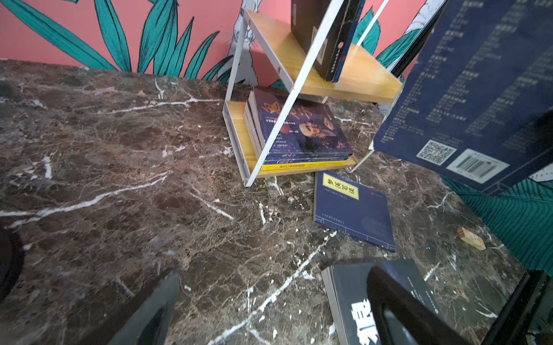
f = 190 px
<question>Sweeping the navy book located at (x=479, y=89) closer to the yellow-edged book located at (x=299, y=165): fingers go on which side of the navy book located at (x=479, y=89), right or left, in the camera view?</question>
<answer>right</answer>
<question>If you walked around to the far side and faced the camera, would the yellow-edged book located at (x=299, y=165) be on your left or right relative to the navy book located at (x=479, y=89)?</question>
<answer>right</answer>
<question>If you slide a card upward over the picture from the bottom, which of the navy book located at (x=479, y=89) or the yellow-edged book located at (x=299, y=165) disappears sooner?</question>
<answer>the yellow-edged book</answer>
